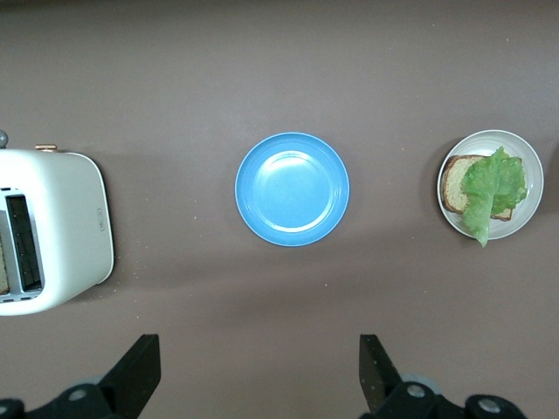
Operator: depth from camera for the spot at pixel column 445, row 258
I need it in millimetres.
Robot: 642 mm.
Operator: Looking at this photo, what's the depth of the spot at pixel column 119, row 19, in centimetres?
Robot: 56.7 cm.
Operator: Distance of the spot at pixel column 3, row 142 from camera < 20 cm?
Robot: No.
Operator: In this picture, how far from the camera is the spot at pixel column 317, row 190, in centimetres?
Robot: 60.6 cm.
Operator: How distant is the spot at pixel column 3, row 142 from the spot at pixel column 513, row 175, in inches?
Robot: 31.4 in.
